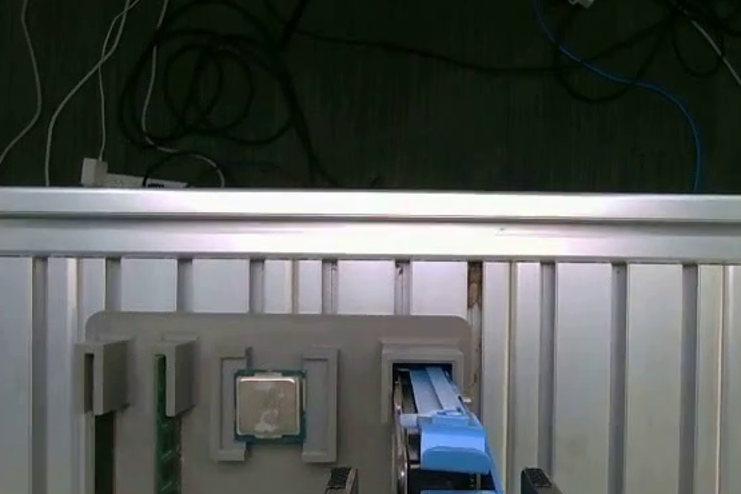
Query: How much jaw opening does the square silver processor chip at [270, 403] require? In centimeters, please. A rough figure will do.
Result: It's about 4 cm across.
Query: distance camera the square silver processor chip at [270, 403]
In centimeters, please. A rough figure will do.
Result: Looks like 27 cm.
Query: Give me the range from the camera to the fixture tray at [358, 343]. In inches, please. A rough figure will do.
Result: About 11 in from the camera.
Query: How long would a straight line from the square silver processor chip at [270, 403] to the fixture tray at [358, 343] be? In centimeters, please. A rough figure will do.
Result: I'd say 5 cm.
